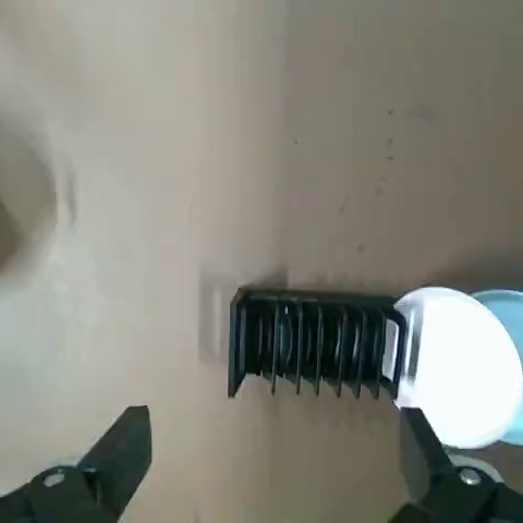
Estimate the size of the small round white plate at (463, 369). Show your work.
Actual size ≈ 18.2 cm
Opposite edges: (459, 292), (459, 447)
Size in the image = 447 - 292 = 155 px
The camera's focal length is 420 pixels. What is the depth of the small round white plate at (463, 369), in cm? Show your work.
Depth = focal length · actual size / size in the image = 420 · 18.2 / 155 = 49.3 cm
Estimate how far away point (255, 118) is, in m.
0.519
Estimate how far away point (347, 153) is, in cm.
52.6
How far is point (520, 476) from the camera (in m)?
0.603
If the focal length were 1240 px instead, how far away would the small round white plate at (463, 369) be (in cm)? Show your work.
Depth = focal length · actual size / size in the image = 1240 · 18.2 / 155 = 145.6 cm
